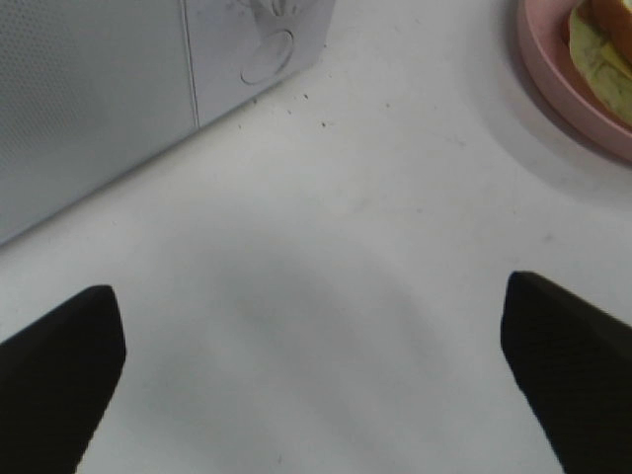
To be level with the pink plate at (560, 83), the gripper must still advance 21.3 cm.
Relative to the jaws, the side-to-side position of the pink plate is 15.7 cm right.
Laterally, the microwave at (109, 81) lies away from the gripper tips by 8.4 cm left.
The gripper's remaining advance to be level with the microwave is 11.2 cm.
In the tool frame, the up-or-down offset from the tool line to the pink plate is 4.1 cm up.
